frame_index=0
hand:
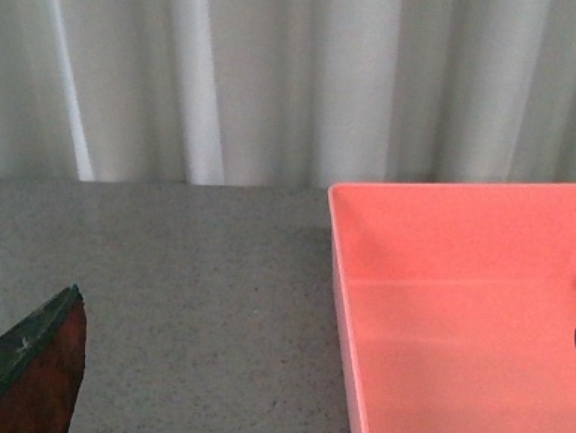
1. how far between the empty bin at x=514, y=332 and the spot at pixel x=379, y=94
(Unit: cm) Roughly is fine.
About 28 cm.
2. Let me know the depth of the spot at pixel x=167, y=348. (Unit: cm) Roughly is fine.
About 49 cm.
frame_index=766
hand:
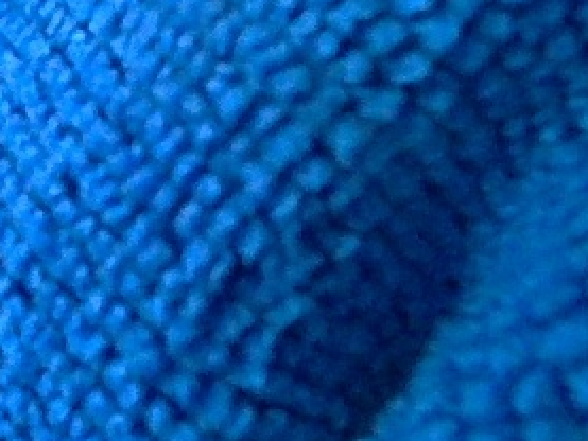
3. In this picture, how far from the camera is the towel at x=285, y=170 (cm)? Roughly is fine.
About 6 cm.
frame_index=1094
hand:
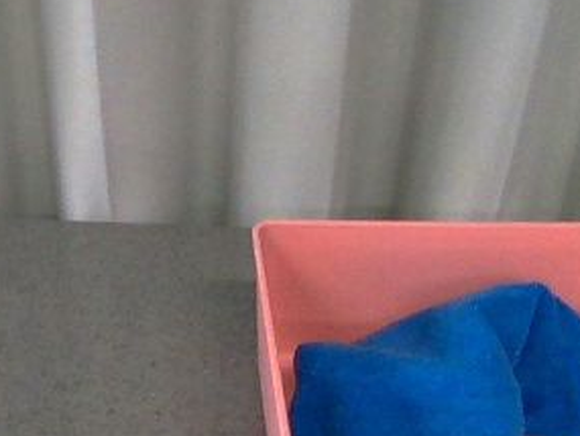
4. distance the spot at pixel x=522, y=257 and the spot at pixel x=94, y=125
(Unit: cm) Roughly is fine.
About 34 cm.
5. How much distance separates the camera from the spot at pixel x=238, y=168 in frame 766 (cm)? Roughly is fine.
About 6 cm.
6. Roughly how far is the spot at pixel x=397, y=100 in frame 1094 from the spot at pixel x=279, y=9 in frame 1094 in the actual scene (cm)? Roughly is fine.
About 14 cm.
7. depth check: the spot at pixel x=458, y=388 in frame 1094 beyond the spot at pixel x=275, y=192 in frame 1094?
No.
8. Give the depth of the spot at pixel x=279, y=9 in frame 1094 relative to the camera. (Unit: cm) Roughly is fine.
About 62 cm.
